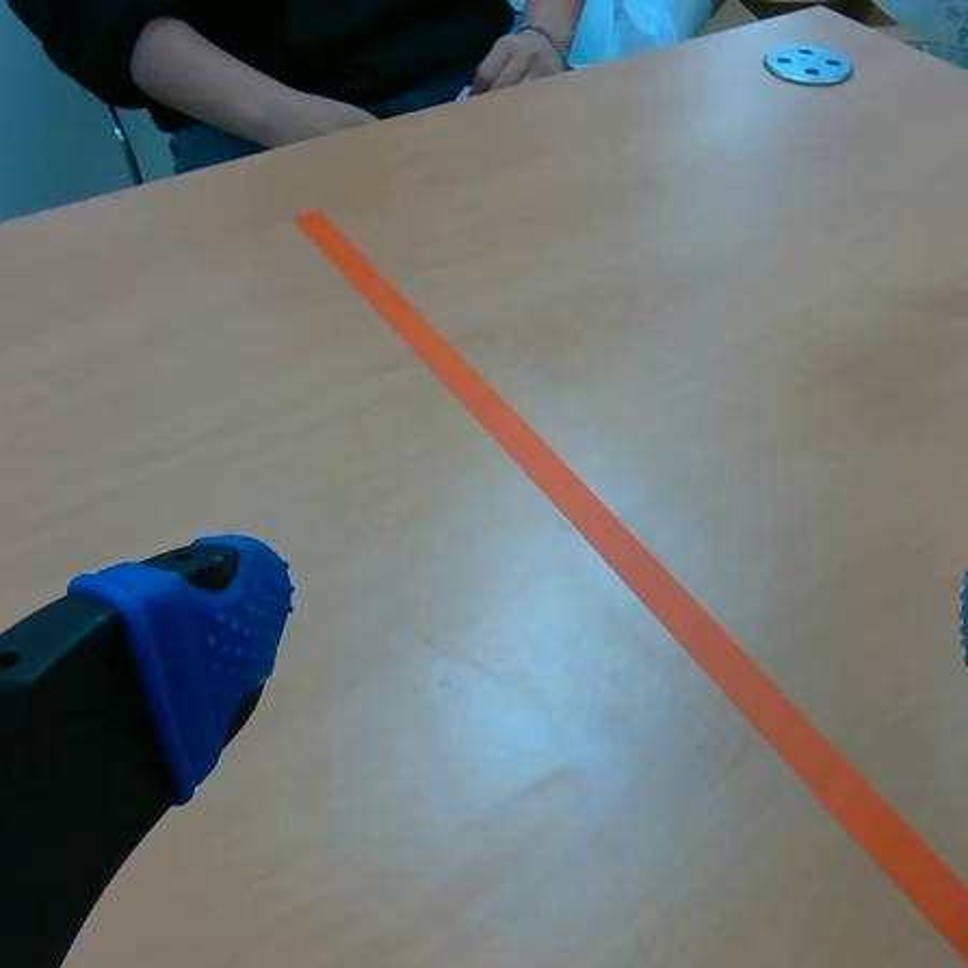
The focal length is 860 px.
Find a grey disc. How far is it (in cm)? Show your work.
Position in the image: (815, 66)
Edges: (765, 66), (852, 66)
Size in pixels = 852 - 765 = 87 px
Physical size ≈ 7.9 cm
Distance = focal length * physical size / size in pixels = 860 * 7.9 / 87 = 78.1 cm
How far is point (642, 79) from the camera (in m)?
0.715
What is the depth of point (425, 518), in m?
0.399
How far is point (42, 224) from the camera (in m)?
0.542
